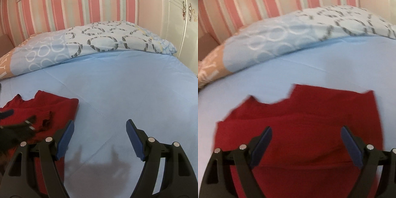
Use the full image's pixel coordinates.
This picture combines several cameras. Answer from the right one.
Estimate the camera's range to the point at x=373, y=132.
12.9 centimeters
From the camera, how far is the light blue bed sheet at x=322, y=70?
29.0 centimeters
What's the spatial distance between the red knitted garment at x=299, y=122 and the point at x=303, y=177?
11.0 centimeters
Measure the light blue bed sheet at x=322, y=70 to the point at x=344, y=168, straight line.
26.4 centimeters
Nearer to camera: the point at x=317, y=104, or the point at x=269, y=99?
the point at x=317, y=104
What's the depth to the red knitted garment at x=299, y=122?
19.7 centimeters
